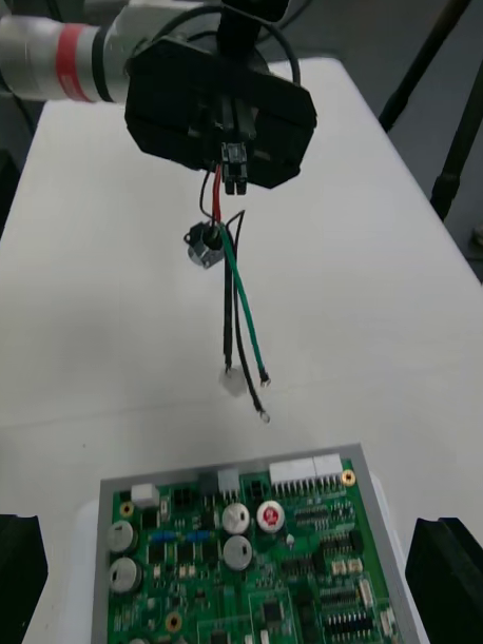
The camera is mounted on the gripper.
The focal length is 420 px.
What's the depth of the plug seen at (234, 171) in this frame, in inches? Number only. 10
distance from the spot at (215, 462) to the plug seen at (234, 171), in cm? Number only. 32
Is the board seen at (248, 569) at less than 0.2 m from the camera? no
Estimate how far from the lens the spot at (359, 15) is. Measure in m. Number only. 3.18
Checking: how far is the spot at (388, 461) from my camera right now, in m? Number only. 0.44
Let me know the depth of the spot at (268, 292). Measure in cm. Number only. 59
